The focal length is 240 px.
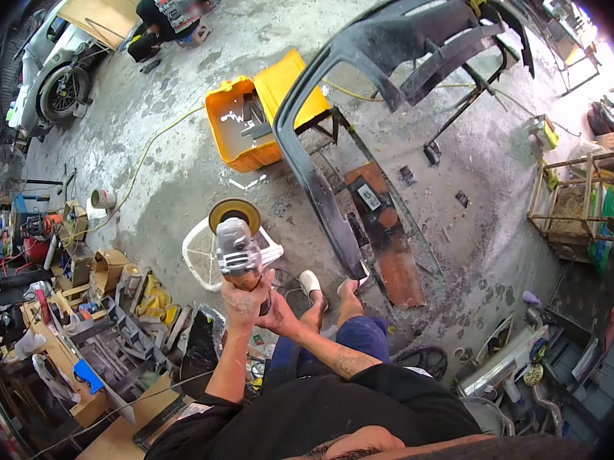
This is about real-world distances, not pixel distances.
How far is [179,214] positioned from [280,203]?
76.7 centimetres

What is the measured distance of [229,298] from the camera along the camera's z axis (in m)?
0.391

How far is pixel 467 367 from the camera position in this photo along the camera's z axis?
48.98 inches

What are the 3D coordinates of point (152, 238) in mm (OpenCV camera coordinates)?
(-1222, 59, 1581)

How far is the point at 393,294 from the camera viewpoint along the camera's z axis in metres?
0.798

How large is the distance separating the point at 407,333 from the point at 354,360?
1.233 meters

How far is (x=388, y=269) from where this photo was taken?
79.1 centimetres

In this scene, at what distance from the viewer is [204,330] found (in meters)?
0.982

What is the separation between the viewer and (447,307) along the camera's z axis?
1310mm

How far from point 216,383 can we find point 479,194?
1.732m

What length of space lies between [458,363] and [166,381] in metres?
2.227

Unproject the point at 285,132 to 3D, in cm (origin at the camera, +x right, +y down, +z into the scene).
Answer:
(-6.1, -28.6, 65.0)

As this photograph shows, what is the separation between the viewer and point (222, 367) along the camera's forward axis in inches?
15.02

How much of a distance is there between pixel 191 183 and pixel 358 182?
123.8 centimetres

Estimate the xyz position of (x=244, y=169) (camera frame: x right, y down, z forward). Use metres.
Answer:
(-0.281, -0.276, 1.015)

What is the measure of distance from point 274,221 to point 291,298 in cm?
50.2

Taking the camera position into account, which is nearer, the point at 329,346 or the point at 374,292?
the point at 329,346

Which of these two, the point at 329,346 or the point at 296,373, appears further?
the point at 296,373

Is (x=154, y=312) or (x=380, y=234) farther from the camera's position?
(x=154, y=312)

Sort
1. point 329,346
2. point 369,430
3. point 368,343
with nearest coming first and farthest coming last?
point 369,430 < point 329,346 < point 368,343

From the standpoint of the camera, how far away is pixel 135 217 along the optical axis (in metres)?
1.596

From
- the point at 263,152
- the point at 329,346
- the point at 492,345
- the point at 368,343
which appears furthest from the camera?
the point at 492,345

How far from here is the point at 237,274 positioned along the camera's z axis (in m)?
0.364
